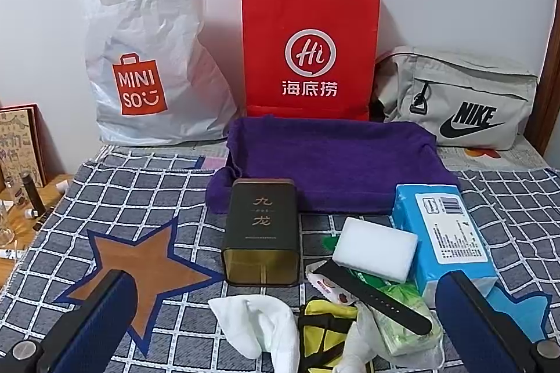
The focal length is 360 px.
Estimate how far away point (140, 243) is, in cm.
42.2
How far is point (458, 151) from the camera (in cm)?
64.2
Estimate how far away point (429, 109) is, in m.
0.62
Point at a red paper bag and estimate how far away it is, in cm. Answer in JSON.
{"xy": [311, 47], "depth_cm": 57.5}
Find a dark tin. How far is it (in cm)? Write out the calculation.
Location: (262, 233)
Edges: (225, 232), (301, 233)
Apparent span = sqrt((301 - 225)**2 + (233 - 232)**2) = 76 px
Real span ~ 8.0 cm
Depth = focal length * real span / apparent span = 360 * 8.0 / 76 = 37.9 cm
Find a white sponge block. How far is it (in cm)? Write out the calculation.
Location: (375, 249)
Edges: (367, 274), (382, 225)
Apparent span = sqrt((382 - 367)**2 + (274 - 225)**2) = 51 px
Real span ~ 5.3 cm
Depth = focal length * real span / apparent span = 360 * 5.3 / 51 = 37.4 cm
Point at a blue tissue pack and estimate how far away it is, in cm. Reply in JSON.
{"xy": [444, 233], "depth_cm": 37.6}
